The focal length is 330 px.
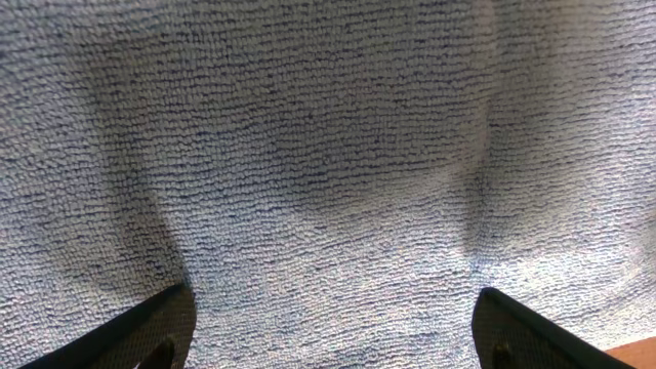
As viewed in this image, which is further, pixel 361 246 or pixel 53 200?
pixel 361 246

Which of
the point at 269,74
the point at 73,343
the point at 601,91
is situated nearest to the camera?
the point at 73,343

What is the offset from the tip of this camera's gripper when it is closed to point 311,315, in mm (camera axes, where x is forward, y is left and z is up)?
(22, 6, -12)

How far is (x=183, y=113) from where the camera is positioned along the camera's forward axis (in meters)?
0.08

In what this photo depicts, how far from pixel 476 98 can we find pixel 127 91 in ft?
0.30

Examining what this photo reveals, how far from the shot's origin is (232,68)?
8.1cm

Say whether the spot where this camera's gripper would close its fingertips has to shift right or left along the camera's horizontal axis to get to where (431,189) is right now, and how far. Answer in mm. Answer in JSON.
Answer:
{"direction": "right", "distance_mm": 33}

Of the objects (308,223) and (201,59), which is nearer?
(201,59)

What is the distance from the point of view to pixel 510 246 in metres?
0.12

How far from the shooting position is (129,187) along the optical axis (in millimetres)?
87

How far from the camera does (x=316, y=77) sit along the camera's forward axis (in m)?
0.09

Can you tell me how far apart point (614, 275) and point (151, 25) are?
7.53 inches

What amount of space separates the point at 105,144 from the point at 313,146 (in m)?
0.05

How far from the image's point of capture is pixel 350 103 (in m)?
0.09

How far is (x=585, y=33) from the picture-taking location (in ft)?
0.31

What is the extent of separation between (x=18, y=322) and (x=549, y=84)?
6.79 inches

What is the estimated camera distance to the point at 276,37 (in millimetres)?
80

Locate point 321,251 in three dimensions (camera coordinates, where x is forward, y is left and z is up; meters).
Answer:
(0.106, 0.003, -0.021)

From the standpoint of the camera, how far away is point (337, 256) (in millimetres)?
109

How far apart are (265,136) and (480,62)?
6.3 cm

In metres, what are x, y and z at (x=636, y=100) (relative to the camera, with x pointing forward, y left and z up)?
(0.107, -0.099, 0.027)

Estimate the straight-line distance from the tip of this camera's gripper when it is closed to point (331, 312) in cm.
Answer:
2.5

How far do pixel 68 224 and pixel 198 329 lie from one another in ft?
0.17

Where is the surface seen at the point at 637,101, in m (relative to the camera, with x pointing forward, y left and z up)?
(0.107, -0.100, 0.027)

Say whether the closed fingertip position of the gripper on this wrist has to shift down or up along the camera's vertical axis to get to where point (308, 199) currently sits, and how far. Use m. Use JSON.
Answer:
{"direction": "up", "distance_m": 0.030}

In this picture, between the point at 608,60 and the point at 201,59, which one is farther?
the point at 608,60

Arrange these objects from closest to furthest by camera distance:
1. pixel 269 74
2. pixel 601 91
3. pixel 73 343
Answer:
1. pixel 73 343
2. pixel 269 74
3. pixel 601 91
